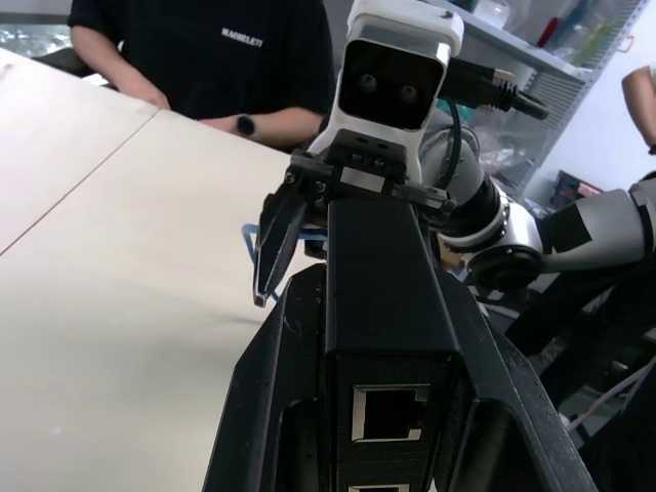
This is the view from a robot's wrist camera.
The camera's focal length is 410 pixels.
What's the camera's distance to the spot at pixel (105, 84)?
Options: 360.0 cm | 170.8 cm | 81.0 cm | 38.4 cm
81.0 cm
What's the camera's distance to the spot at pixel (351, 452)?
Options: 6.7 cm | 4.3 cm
6.7 cm
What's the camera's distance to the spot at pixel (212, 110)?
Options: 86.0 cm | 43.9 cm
86.0 cm
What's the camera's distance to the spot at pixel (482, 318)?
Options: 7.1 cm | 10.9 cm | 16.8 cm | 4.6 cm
7.1 cm
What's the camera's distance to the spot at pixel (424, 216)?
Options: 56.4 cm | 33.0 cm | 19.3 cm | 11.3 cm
19.3 cm
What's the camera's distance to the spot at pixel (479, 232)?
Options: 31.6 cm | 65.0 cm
31.6 cm
